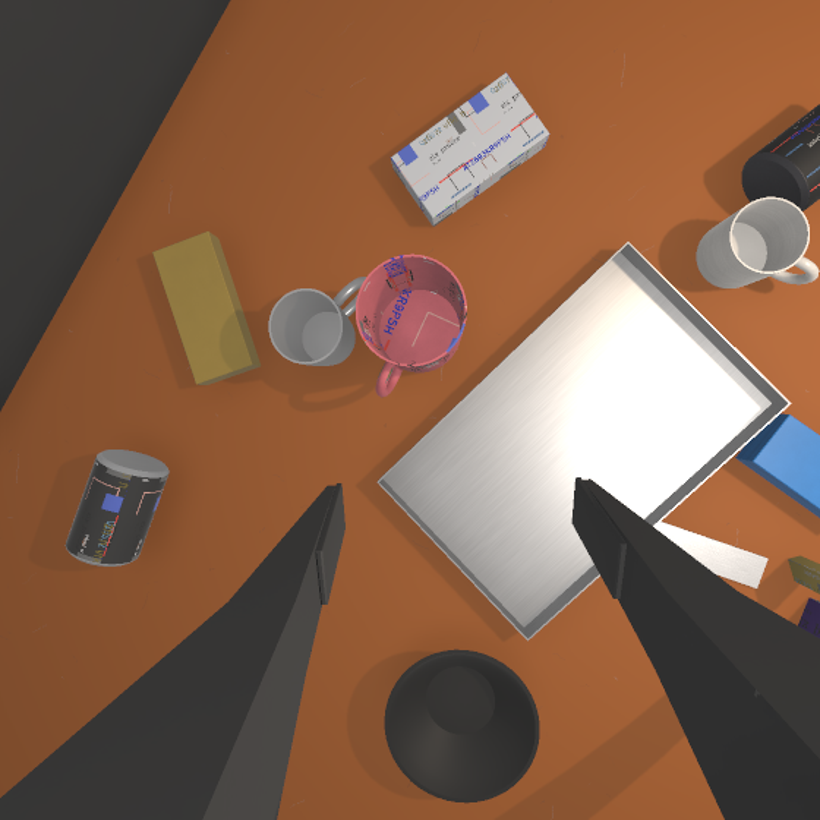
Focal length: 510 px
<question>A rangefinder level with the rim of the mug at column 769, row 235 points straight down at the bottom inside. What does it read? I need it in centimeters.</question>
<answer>Approx. 6.1 cm.</answer>
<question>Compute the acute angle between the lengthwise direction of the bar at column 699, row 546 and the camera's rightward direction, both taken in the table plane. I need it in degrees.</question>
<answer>Approx. 19 deg.</answer>
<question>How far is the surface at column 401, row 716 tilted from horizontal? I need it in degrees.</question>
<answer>Approx. 51 deg.</answer>
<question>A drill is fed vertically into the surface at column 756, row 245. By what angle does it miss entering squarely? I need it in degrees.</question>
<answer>Approx. 1 deg.</answer>
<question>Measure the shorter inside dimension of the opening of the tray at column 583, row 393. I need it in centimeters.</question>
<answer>Approx. 23.0 cm.</answer>
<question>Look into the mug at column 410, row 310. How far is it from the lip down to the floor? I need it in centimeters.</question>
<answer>Approx. 12.5 cm.</answer>
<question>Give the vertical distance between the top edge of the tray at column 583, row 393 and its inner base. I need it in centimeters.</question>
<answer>Approx. 2.7 cm.</answer>
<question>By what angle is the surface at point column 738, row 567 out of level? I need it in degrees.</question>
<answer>Approx. 0 deg.</answer>
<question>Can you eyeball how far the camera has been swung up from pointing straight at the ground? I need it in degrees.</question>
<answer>Approx. 5 deg.</answer>
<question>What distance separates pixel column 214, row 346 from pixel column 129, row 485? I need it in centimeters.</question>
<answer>Approx. 17.1 cm.</answer>
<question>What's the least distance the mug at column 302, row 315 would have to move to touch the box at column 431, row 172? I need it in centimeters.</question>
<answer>Approx. 9.6 cm.</answer>
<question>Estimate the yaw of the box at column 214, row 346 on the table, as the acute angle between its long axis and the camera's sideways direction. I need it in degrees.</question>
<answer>Approx. 71 deg.</answer>
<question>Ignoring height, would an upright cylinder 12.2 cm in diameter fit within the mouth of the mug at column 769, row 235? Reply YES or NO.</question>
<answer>NO.</answer>
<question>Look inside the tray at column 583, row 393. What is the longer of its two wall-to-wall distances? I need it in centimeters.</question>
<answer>Approx. 36.1 cm.</answer>
